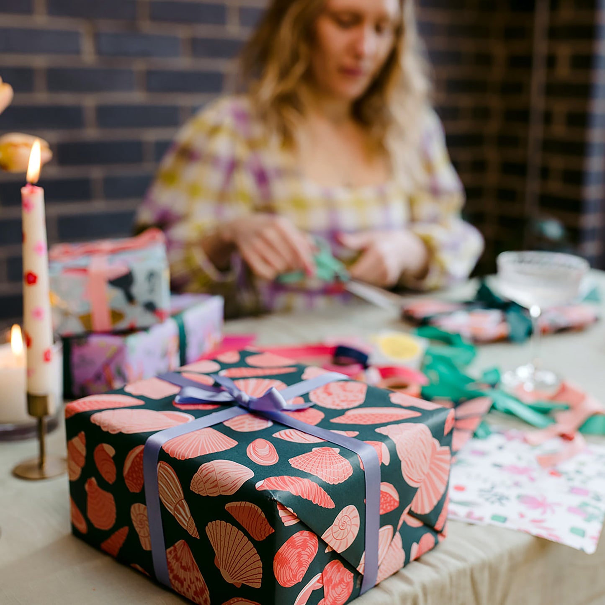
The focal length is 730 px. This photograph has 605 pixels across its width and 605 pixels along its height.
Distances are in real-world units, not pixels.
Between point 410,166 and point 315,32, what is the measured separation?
408 mm

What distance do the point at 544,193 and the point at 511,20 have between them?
69cm

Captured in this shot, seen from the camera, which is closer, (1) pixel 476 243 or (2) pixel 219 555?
(2) pixel 219 555

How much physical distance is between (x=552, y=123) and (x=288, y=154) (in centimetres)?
147

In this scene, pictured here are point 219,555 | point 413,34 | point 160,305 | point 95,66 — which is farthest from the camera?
point 95,66

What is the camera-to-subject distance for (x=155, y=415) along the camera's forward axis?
642 mm

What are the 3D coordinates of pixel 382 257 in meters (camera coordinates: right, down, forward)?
(0.16, -0.09, 1.49)

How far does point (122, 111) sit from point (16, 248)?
20.3 inches

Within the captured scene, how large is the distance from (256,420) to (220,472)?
0.11m

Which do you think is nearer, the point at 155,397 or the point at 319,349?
the point at 155,397

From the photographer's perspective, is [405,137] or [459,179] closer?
[405,137]

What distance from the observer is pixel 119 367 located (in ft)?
2.98

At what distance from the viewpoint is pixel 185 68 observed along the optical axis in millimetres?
2281

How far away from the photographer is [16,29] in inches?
77.4

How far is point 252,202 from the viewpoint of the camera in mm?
1734

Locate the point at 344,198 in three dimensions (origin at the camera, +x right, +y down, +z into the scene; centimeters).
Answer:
(10, -24, 170)

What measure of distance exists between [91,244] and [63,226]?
1216 mm

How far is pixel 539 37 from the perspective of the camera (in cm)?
274

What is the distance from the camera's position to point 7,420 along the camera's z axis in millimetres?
866

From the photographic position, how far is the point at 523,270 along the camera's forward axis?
1.04 m

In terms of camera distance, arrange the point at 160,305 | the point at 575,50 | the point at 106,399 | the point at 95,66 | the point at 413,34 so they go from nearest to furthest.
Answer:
the point at 106,399
the point at 160,305
the point at 413,34
the point at 95,66
the point at 575,50

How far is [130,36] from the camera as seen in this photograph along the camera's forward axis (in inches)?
85.0

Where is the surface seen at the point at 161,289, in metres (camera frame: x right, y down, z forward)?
(-0.18, -0.02, 0.94)
